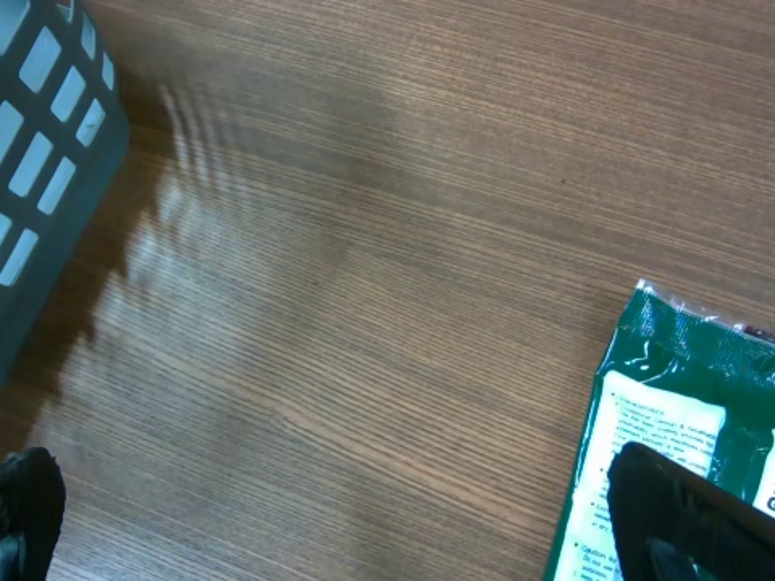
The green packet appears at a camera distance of 235 millimetres.
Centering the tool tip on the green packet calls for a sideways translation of 170 millimetres right.
